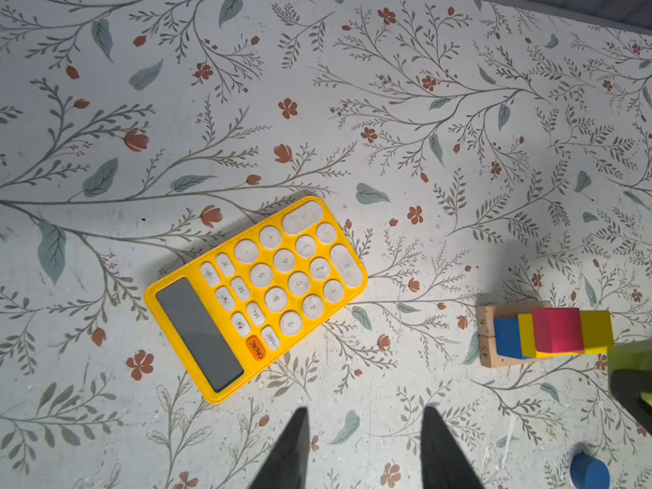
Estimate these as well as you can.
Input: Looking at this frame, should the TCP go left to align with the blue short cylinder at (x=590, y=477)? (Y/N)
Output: N
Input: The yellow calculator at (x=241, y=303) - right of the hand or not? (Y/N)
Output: N
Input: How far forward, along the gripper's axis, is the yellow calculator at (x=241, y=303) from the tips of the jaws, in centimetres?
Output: About 12.5 cm
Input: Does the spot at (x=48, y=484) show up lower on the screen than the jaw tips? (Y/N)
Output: Y
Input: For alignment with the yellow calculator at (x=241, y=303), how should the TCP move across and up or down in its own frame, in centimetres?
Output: Left by 8.4 cm, down by 5.0 cm
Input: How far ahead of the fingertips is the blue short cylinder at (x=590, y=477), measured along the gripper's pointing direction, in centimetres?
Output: About 10.5 cm
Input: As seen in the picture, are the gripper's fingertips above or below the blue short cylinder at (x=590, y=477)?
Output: Above
